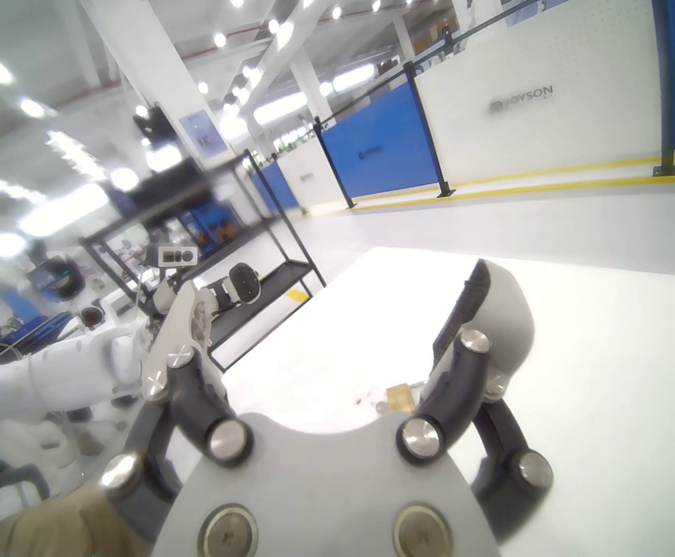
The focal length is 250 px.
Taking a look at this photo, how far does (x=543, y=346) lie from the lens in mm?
341

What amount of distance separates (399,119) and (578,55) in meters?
1.366

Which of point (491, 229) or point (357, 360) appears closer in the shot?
point (357, 360)

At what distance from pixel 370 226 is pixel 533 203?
148.4 cm

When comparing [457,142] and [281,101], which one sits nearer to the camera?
[457,142]

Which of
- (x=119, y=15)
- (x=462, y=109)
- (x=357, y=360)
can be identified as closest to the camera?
(x=357, y=360)

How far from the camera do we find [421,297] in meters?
0.543

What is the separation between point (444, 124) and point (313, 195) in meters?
2.234

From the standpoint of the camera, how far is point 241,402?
535 millimetres

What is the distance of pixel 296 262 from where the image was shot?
1642 millimetres

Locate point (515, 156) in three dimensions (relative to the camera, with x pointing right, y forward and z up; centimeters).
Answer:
(140.7, 191.9, 88.6)

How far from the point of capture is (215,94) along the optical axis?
532.2 centimetres

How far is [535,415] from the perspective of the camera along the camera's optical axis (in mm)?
283

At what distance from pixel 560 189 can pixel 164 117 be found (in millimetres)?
3950

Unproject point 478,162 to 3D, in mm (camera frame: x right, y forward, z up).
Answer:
(1240, 2161, 934)

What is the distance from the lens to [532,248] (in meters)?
1.380

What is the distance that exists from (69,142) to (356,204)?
16.462ft

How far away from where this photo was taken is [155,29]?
8.575 feet

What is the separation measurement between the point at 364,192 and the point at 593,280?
311.2 centimetres

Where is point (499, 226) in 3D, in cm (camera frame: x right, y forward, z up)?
(110.8, 168.4, 29.5)

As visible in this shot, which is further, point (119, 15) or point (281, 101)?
point (281, 101)

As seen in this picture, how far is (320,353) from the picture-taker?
549 mm

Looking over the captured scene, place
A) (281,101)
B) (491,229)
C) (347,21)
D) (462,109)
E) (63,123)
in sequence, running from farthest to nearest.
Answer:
(281,101)
(347,21)
(63,123)
(462,109)
(491,229)
